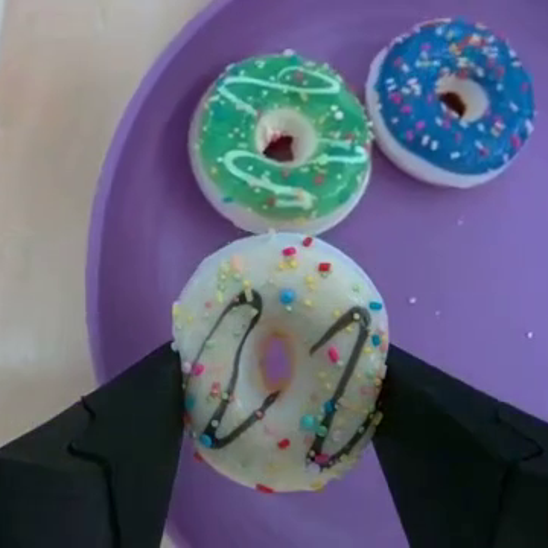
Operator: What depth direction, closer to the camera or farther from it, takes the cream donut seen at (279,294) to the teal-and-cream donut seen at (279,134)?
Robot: farther
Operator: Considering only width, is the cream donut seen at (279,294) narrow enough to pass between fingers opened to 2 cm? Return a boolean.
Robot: false
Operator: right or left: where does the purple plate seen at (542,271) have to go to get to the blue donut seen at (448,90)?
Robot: left
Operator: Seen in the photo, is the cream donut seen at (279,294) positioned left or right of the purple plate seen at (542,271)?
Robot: left
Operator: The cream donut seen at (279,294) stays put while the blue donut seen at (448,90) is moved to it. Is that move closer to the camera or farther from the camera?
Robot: closer
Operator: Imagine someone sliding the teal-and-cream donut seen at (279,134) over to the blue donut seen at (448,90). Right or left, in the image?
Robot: right
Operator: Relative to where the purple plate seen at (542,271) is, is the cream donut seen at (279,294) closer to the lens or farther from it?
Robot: closer
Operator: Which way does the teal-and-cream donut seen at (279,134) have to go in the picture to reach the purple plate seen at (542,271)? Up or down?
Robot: down
